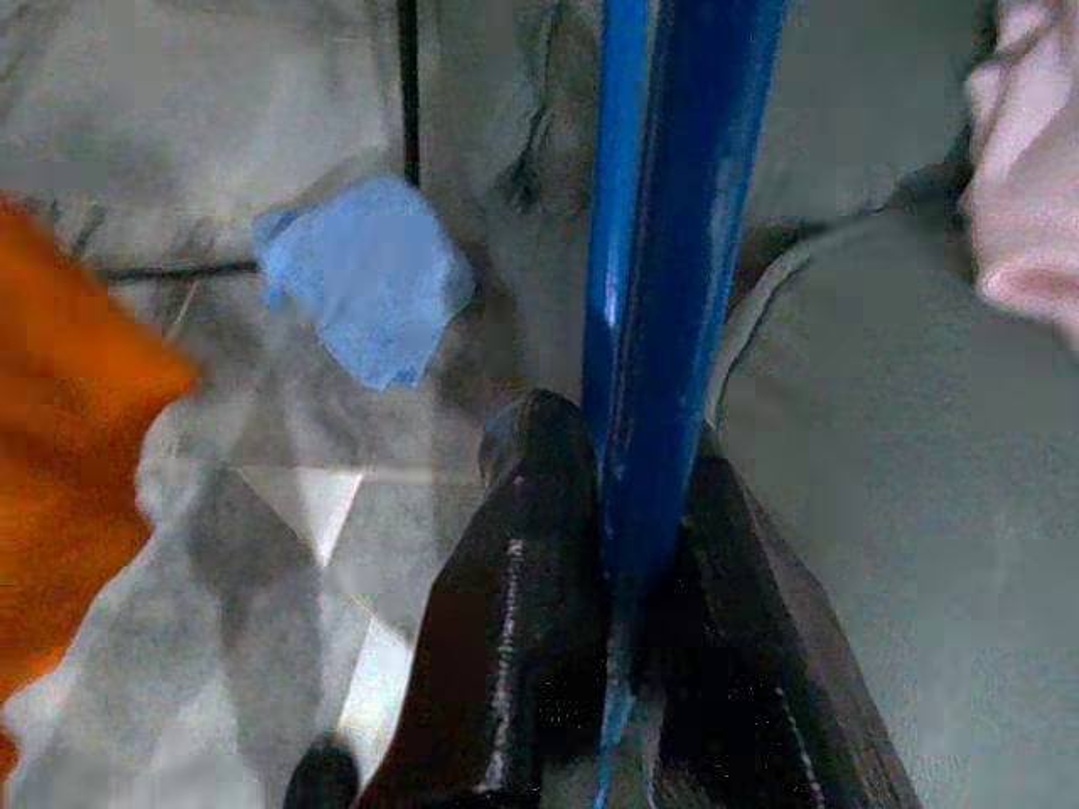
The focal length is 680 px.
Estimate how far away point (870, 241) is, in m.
0.248
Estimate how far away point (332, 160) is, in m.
0.888
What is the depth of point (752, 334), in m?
0.272
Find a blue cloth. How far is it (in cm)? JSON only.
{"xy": [368, 265], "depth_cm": 75.7}
